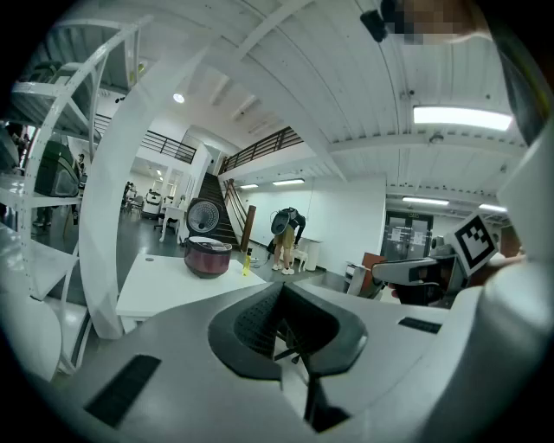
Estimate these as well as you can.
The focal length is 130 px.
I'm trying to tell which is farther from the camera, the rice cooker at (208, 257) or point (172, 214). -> point (172, 214)
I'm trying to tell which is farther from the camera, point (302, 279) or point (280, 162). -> point (280, 162)
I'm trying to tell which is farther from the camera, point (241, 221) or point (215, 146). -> point (215, 146)
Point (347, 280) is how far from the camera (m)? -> 2.61m
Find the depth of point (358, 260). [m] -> 2.63m
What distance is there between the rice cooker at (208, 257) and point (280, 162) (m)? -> 2.97m
